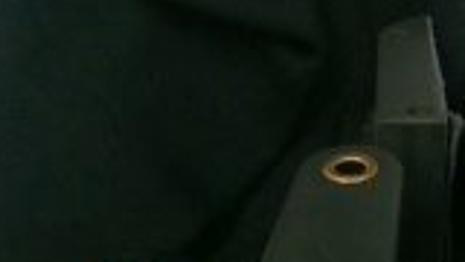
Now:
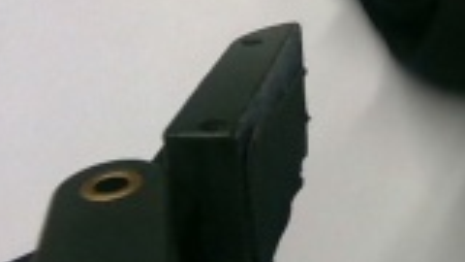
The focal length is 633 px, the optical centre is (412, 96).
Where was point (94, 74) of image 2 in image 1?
out of view
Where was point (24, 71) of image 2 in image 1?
out of view
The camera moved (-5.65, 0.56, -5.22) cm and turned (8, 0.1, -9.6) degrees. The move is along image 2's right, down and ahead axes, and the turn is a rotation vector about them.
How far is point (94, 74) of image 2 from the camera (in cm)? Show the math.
Match in image 1: out of view, so can't triangulate
Depth by eye ~ 19.9 cm
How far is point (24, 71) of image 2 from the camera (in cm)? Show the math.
Match in image 1: out of view, so can't triangulate
Depth by eye ~ 19.9 cm
